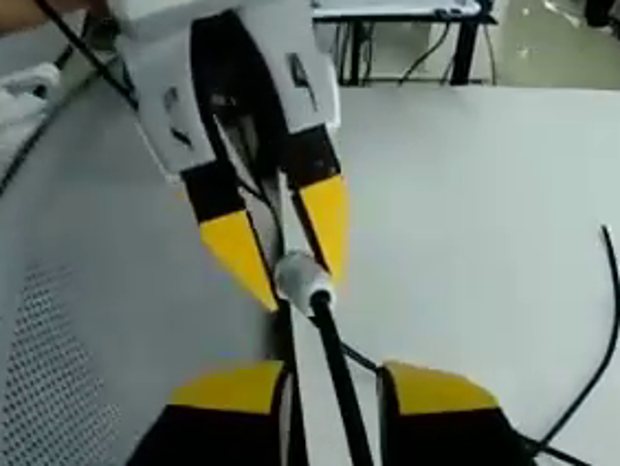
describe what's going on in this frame A white and black gripper with yellow tips is holding a small whitish cylindrical part with a black cable running out of it toward the camera. Another pair of black and yellow fingers sits at the bottom edge. It's over a pale tabletop, with a loose black cable on the right and more cables in the background.
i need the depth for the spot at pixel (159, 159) about 18.3 cm
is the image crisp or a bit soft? A bit soft and low-res
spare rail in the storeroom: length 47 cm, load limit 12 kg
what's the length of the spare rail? 47 cm
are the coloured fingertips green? No, they're yellow
